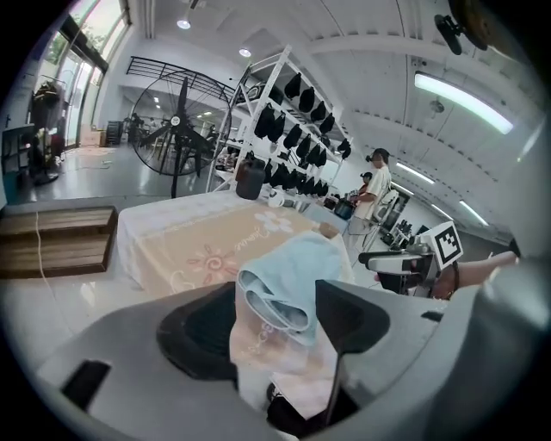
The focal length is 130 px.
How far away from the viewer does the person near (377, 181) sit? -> approx. 1208 mm
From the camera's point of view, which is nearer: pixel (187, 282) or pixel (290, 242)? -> pixel (187, 282)
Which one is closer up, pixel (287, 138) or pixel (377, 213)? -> pixel (287, 138)
